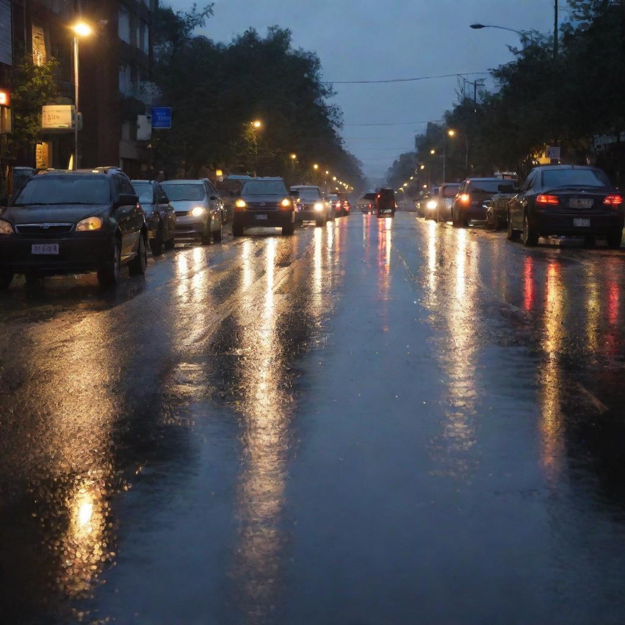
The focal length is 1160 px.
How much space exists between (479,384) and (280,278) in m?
9.69

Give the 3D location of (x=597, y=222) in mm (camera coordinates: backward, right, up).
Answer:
(-25500, 6287, 1983)

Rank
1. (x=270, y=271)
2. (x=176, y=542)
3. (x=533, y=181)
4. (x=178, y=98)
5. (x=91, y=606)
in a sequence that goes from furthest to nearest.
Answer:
(x=178, y=98)
(x=533, y=181)
(x=270, y=271)
(x=176, y=542)
(x=91, y=606)

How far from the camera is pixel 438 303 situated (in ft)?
45.9

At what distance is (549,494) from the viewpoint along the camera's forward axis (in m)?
5.43

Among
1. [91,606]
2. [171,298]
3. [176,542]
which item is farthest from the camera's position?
[171,298]

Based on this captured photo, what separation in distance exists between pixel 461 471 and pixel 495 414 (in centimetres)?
148

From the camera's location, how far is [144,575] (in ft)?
14.0

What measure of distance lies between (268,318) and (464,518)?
7.65 meters

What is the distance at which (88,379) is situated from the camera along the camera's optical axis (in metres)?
8.71

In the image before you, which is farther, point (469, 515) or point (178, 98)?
point (178, 98)

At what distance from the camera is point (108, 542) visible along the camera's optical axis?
470cm

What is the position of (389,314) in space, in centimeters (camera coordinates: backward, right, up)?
(-1283, 85, -2)

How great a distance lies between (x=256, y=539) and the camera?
15.4ft

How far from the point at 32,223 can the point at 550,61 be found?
37678mm

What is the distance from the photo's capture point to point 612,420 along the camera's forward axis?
7.20 meters

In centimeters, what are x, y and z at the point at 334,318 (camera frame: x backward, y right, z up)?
(-1248, 24, -6)

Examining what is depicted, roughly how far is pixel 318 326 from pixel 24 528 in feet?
23.0

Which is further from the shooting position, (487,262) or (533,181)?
(533,181)

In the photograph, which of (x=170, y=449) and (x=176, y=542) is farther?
(x=170, y=449)

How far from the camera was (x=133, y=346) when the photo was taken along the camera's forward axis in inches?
412

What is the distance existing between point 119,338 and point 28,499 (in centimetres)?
569

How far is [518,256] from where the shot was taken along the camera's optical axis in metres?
23.1
